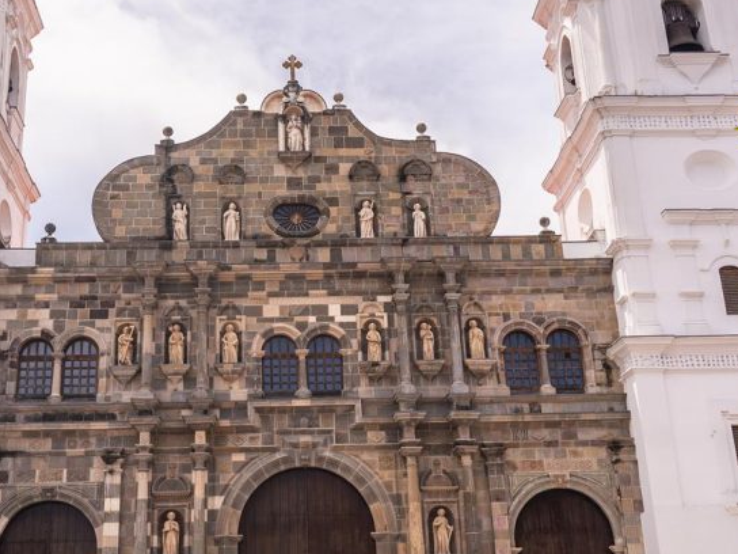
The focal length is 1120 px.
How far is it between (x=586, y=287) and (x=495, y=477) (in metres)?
5.22

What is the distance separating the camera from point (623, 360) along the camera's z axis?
86.7 ft

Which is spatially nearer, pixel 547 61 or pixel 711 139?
pixel 711 139

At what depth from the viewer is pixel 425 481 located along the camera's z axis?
25359 mm

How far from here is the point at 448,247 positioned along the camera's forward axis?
27.3 meters

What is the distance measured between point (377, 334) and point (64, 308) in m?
7.46

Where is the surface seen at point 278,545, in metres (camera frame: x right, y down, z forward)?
(-2.04, 6.00, 25.27)

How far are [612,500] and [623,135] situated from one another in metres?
8.73

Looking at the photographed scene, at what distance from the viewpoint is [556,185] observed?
32161 mm

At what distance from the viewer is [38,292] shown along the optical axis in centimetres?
2617

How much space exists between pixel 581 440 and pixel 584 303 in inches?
131

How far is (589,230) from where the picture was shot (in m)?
30.0

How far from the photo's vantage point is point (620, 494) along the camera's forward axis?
25.7 m

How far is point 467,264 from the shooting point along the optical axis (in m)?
27.1

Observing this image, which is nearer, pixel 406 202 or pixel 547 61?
pixel 406 202

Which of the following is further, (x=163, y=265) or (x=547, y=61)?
(x=547, y=61)

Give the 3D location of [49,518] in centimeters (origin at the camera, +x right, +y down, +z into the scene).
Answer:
(-715, 539, 2479)

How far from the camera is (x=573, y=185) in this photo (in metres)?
31.1

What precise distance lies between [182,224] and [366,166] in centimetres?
493

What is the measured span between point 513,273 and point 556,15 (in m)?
9.02

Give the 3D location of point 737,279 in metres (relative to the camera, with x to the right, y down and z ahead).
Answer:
(8.62, 0.02, 27.09)
